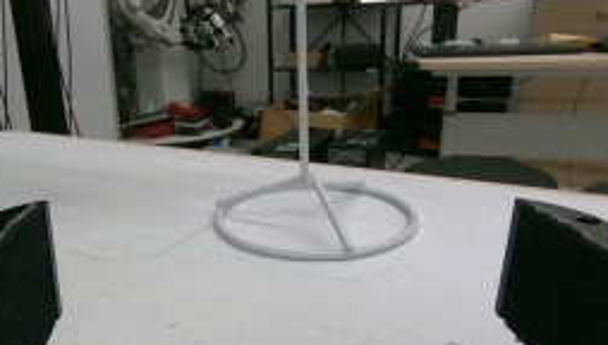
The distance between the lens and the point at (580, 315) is 80 mm.
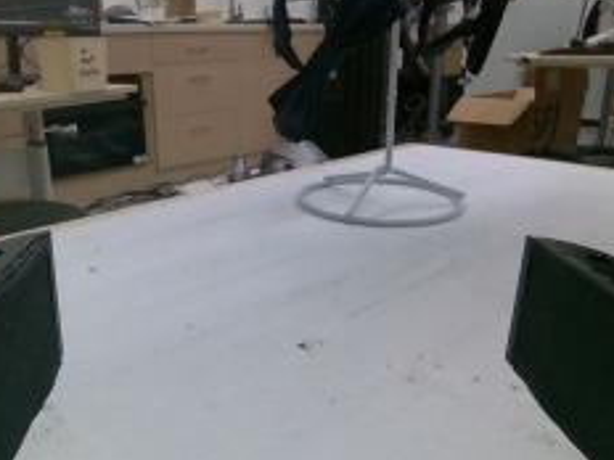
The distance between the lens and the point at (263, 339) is 272 mm.
